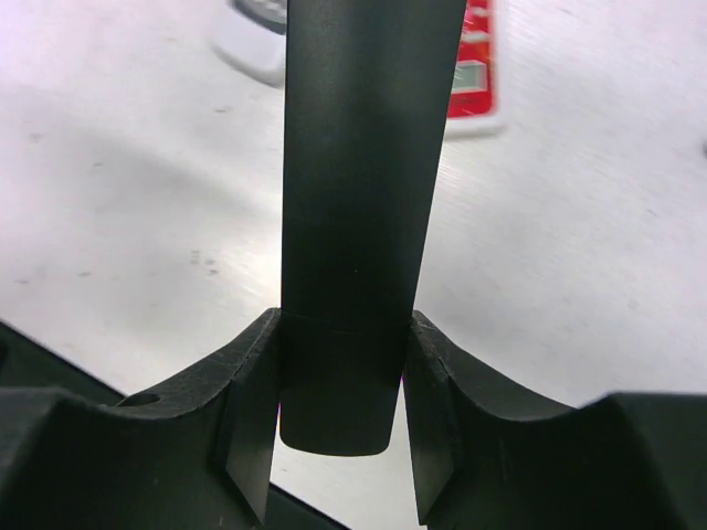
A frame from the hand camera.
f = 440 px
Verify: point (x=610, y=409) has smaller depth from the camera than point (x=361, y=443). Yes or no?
Yes.
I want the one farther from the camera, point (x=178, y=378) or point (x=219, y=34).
Point (x=219, y=34).
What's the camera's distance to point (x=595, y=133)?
Approximately 25.6 cm.
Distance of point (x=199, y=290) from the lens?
Approximately 30.1 cm.
